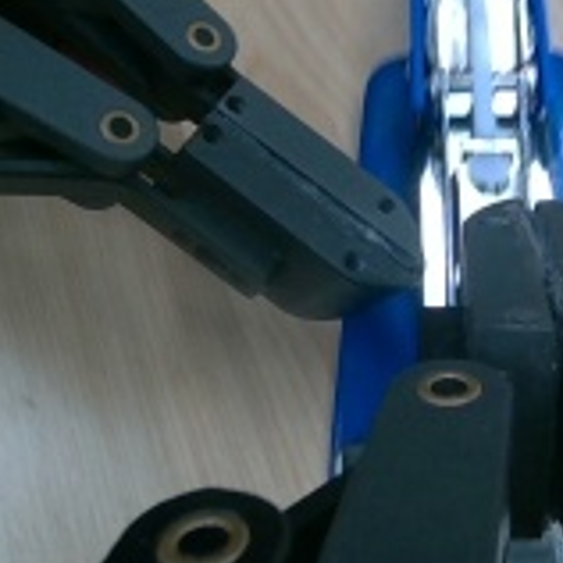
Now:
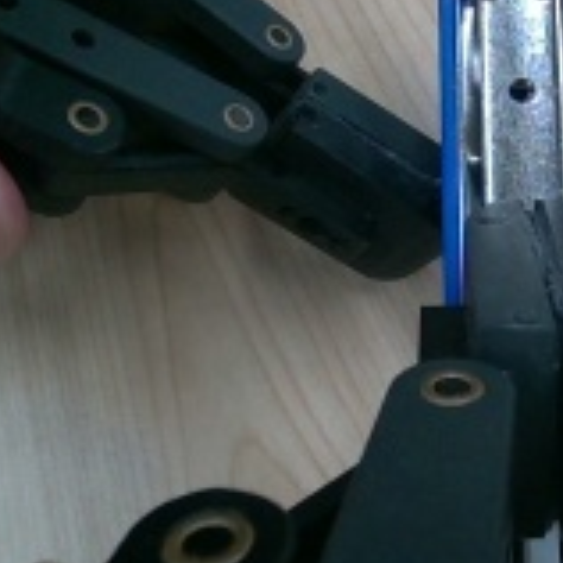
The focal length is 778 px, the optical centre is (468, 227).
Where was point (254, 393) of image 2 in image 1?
[252, 7]
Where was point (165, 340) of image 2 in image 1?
out of view
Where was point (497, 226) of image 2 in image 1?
on the gripper
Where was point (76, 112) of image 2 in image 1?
on the gripper
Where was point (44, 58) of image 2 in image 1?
on the gripper
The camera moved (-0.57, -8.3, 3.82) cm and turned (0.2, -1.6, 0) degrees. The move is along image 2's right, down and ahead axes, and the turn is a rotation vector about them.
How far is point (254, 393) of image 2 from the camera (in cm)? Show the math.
Match in image 1: (252, 7)
Lens distortion: small
Corrected for the turn = (252, 7) rotated by (-0.2, 1.6, 0) degrees = (275, 12)
Parallax in y = 12 - 393 = -381 px
Pixels from centre = 12 - 227 = -215 px
Depth = (focal length × move down - pixels from centre × move ahead) / parallax = (778 × (-8.3) - (-215) × 3.82) / (-381) = (-6457.4 - (-821.3)) / (-381) = -5636.1 / (-381) = 14.8 cm
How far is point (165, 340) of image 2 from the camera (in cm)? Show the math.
Match in image 1: out of view, so can't triangulate
Depth by eye ≈ 15.3 cm
